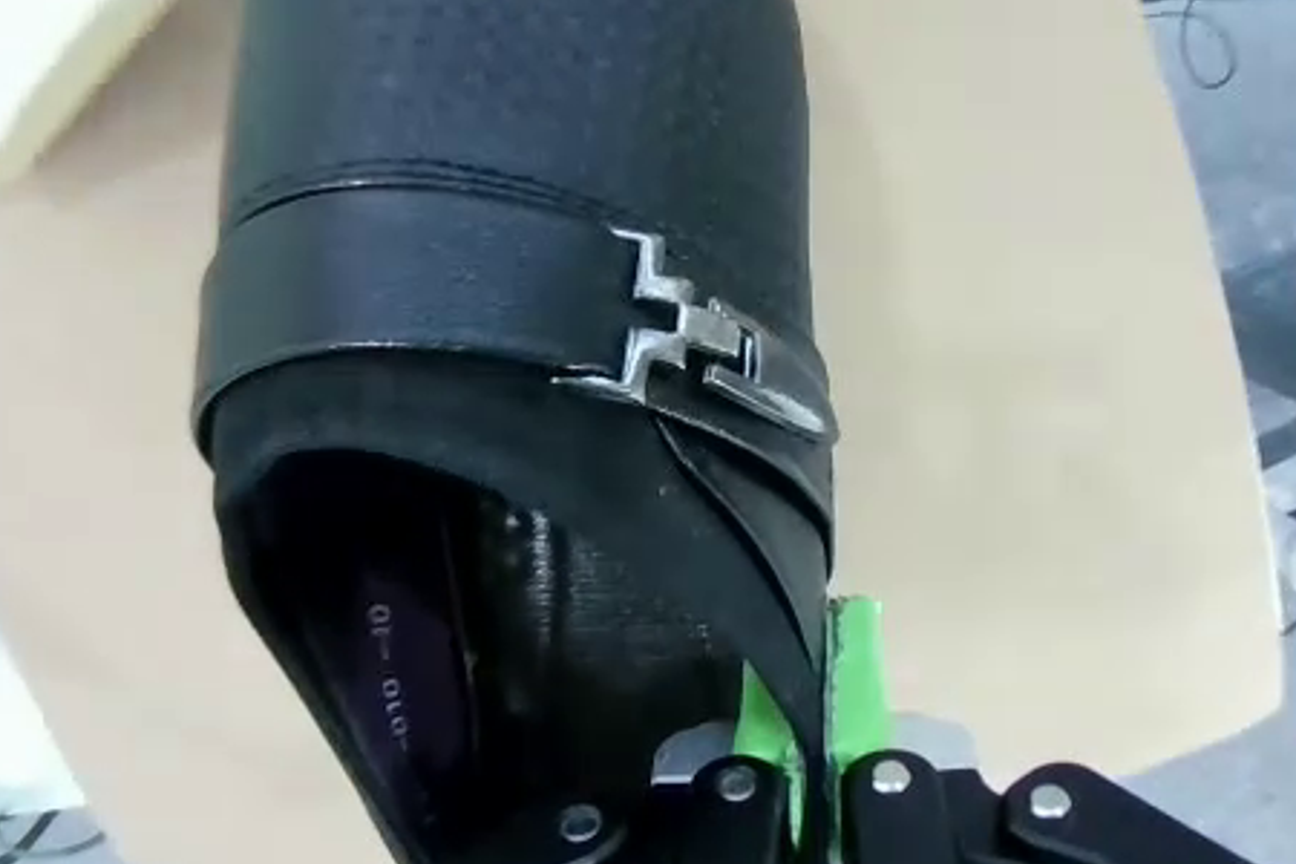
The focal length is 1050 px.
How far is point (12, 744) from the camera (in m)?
0.528
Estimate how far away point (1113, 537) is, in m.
0.375
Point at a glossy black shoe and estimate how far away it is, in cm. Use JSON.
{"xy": [519, 427], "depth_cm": 10.6}
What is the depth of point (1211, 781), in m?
1.308
